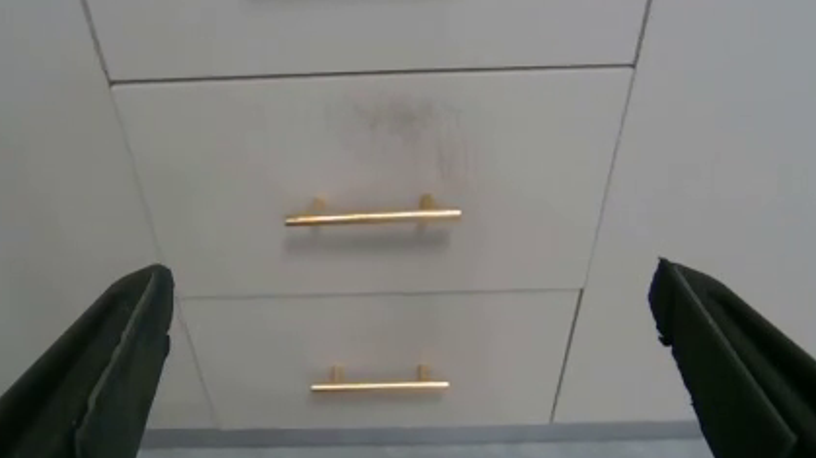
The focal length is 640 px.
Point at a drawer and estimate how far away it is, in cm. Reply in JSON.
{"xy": [236, 10], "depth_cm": 44.5}
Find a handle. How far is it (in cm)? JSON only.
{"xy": [431, 215], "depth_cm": 55.0}
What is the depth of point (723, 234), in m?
0.582
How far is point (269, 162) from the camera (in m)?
0.535
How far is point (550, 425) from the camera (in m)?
0.844
